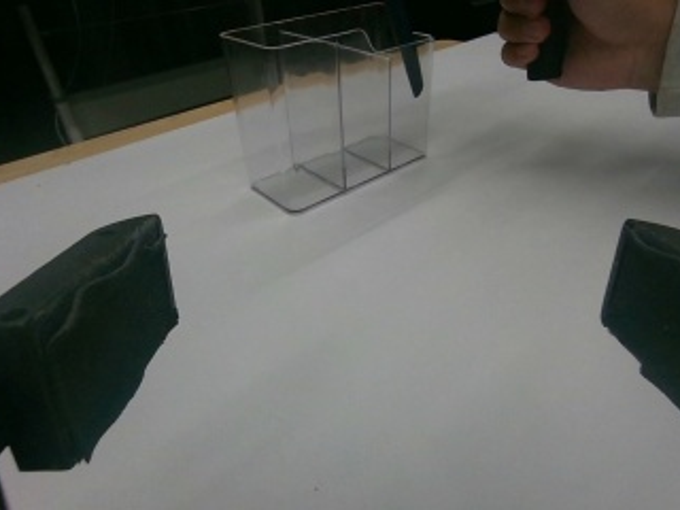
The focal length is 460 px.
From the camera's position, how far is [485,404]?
0.582 ft

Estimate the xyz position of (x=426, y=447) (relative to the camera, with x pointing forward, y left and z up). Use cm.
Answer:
(16.5, -3.1, -6.9)

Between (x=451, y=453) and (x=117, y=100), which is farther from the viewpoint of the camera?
(x=117, y=100)

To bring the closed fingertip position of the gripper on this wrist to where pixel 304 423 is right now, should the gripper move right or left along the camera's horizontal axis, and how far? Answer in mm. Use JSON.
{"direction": "left", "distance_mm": 27}

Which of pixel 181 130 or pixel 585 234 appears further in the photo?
pixel 181 130

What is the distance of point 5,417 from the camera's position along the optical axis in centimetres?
6.4

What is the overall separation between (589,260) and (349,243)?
0.13 m

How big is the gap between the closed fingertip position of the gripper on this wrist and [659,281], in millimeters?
54

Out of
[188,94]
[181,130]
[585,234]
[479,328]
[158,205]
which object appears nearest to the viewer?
[479,328]

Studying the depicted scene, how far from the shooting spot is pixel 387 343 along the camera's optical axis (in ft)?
0.68

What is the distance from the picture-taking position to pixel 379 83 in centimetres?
29.1

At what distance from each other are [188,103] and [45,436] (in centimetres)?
190.9

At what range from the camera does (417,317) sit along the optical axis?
0.717 ft

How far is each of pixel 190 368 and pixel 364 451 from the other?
0.278ft

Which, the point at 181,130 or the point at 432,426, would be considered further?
the point at 181,130

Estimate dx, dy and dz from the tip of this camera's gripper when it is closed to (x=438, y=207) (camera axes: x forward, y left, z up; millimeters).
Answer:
(187, -51, 33)

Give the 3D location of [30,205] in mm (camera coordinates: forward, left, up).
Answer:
(335, 221, 36)

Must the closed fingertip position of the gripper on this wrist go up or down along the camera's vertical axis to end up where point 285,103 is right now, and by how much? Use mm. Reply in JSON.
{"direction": "up", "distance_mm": 87}

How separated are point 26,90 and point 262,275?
1.63 m

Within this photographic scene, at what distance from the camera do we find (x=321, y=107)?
0.896 ft

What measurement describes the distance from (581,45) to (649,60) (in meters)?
0.04

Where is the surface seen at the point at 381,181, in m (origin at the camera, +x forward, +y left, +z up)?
(0.331, -0.030, 0.053)

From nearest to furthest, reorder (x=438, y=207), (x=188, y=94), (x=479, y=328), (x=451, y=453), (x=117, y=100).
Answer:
(x=451, y=453) → (x=479, y=328) → (x=438, y=207) → (x=117, y=100) → (x=188, y=94)

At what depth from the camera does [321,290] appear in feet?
0.78

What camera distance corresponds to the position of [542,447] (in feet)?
0.53

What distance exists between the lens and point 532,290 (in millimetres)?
229

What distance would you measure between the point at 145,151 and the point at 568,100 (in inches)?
15.90
